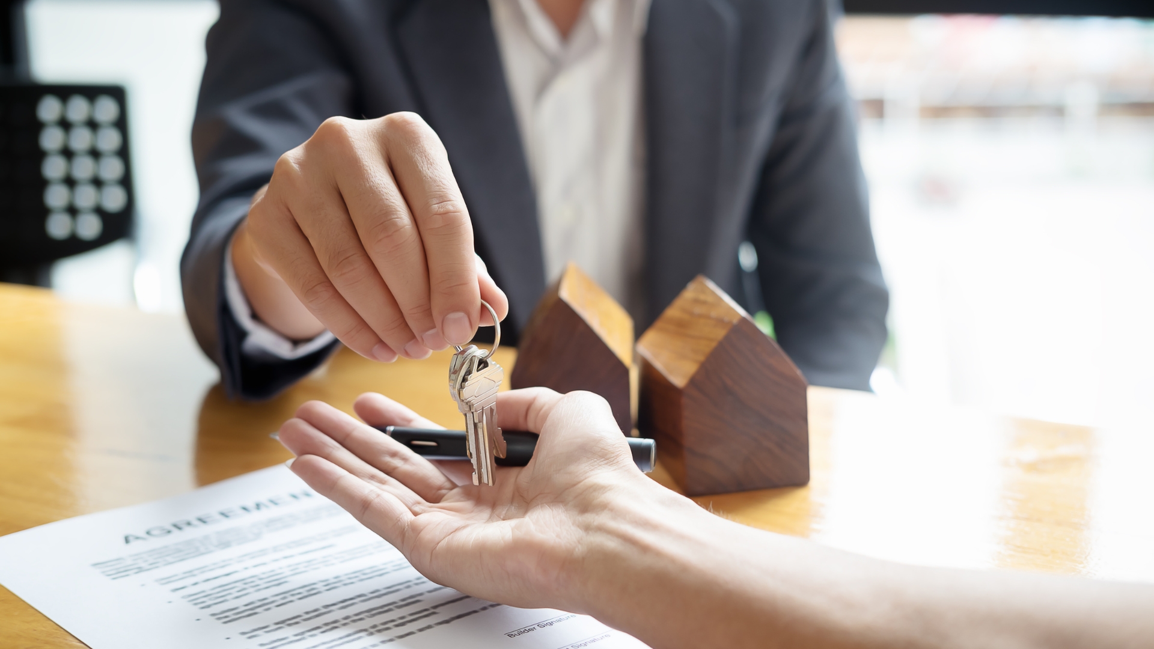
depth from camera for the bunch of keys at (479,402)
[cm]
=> 49.7 cm.
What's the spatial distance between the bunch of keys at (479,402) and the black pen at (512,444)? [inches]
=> 1.1 in.
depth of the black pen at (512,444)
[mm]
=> 508 mm.
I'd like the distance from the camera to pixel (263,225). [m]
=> 0.525 m.
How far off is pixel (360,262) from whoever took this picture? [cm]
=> 49.7 cm.
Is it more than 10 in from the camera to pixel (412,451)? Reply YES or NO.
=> YES.
